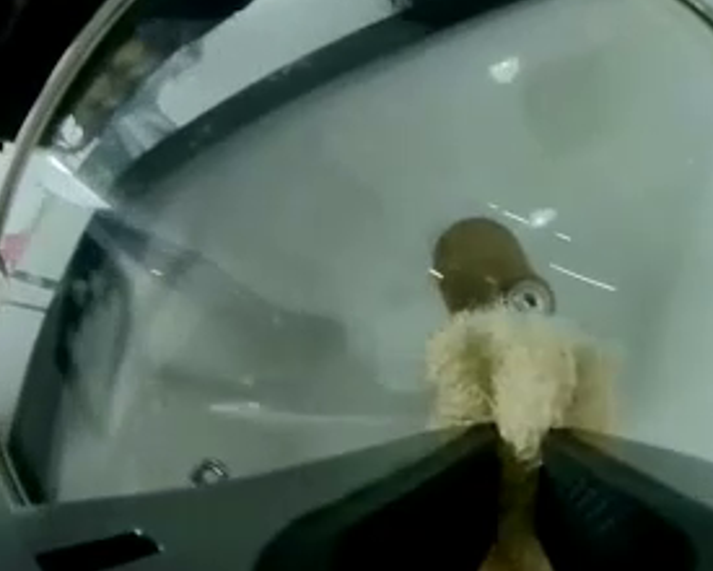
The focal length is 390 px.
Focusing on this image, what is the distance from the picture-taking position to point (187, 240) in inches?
7.51

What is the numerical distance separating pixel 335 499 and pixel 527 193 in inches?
5.46

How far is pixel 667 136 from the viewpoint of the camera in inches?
5.30

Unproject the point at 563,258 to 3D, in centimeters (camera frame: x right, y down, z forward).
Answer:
(8.9, -1.1, 15.5)

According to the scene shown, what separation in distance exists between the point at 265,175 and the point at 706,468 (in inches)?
7.29

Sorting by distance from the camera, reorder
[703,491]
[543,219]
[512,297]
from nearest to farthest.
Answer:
[703,491] < [512,297] < [543,219]

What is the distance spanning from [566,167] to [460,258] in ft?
0.226

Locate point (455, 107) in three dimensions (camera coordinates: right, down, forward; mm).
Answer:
(38, -76, 154)

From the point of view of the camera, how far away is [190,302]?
7.61 inches

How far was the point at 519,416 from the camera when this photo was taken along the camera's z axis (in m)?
0.099

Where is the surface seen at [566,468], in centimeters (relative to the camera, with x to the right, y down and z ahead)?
(4.6, 4.5, 8.0)

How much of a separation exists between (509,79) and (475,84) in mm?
15

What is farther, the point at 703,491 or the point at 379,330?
the point at 379,330

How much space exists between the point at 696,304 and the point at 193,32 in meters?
0.232

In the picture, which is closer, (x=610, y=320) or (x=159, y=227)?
(x=610, y=320)

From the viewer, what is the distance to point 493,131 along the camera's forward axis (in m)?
0.154

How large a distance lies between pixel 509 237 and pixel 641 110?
0.311ft

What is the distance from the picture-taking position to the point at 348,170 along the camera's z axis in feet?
0.555

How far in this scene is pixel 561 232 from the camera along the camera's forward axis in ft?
0.506

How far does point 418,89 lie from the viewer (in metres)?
0.154

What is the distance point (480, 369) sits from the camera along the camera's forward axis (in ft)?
0.363

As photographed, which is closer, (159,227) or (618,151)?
(618,151)

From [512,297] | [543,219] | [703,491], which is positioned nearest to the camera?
[703,491]
